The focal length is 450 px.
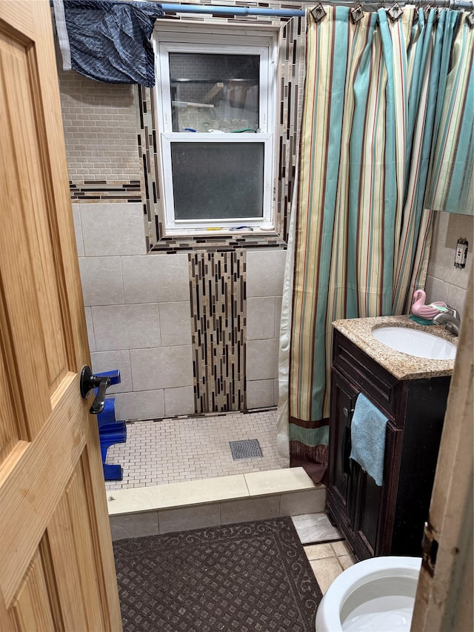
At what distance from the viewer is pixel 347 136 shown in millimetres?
1793

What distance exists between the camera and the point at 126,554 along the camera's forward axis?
1.82m

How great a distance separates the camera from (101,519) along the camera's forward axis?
44.5 inches

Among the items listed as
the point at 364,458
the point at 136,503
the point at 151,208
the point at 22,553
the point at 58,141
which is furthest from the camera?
the point at 151,208

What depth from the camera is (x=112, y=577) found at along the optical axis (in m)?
1.20

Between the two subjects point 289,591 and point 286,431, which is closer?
point 289,591

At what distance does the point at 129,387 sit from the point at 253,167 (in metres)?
1.40

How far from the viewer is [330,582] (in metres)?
1.69

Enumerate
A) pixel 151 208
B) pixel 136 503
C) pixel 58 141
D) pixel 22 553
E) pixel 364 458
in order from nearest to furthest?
pixel 22 553, pixel 58 141, pixel 364 458, pixel 136 503, pixel 151 208

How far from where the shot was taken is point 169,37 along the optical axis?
2115mm

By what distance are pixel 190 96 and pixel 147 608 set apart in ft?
7.39

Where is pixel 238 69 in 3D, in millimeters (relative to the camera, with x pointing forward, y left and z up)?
(2256, -6, 1250)

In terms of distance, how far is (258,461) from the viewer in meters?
2.24

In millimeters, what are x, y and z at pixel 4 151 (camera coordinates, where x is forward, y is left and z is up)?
(679, 354, 251)

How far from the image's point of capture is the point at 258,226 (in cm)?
245

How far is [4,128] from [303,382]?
1.64m

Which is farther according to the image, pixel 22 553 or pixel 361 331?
pixel 361 331

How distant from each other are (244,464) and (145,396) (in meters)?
0.71

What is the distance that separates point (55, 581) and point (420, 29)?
207cm

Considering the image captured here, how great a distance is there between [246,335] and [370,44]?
1.50 metres

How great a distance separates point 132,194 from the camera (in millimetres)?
2219

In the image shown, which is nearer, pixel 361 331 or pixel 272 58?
pixel 361 331

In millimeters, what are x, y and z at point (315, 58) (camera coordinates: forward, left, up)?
(1697, -298, 980)
